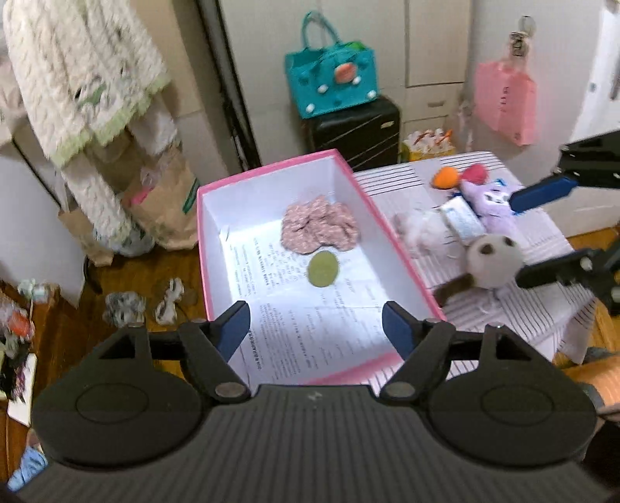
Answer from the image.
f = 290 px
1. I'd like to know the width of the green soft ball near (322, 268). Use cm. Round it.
4 cm.
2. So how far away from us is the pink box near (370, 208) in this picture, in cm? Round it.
33 cm.
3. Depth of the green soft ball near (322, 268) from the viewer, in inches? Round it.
15 in.
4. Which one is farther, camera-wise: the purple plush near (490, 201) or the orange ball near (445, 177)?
The orange ball.
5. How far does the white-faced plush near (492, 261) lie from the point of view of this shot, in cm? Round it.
32 cm.
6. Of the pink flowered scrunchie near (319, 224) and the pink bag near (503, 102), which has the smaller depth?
The pink flowered scrunchie.
